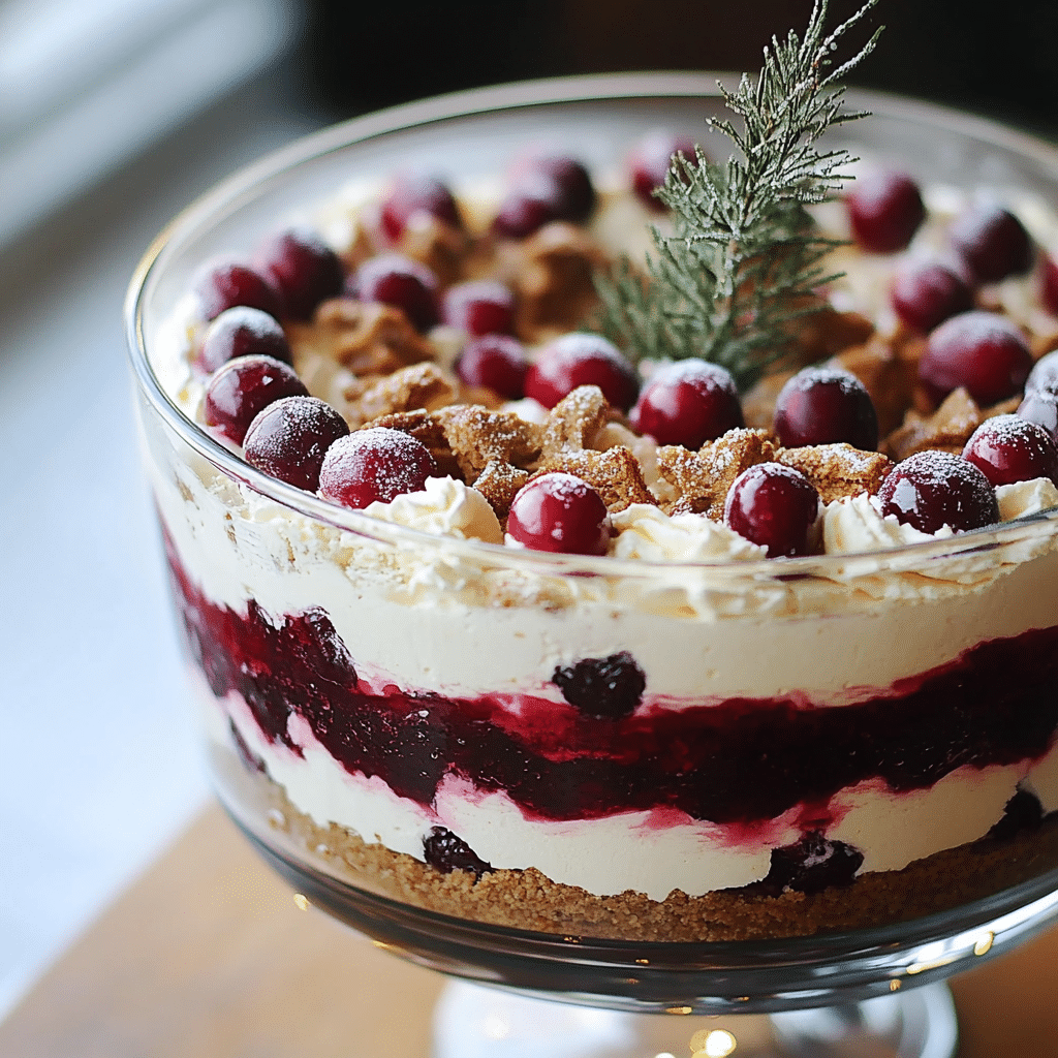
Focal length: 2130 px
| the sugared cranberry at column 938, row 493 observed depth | 34.1 cm. |
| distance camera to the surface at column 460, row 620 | 32.5 cm. |
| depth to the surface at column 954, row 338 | 42.8 cm. |
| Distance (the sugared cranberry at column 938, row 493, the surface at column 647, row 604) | 5.7 cm. |
